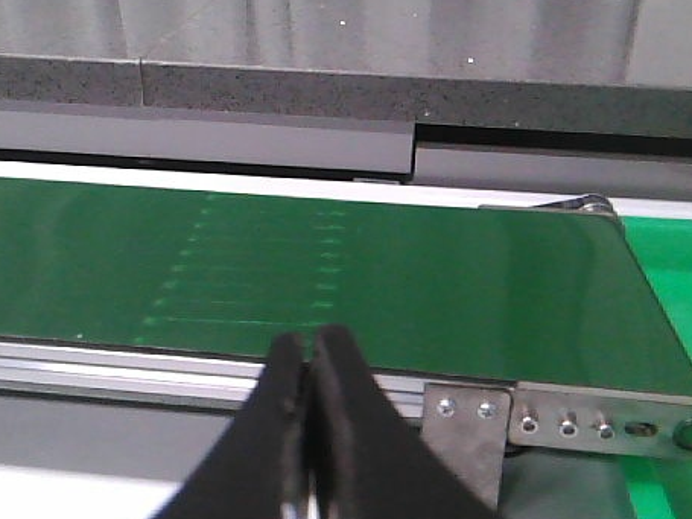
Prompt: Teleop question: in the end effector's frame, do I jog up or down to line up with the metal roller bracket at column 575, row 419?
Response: down

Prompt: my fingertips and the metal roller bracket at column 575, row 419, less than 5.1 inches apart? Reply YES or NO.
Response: NO

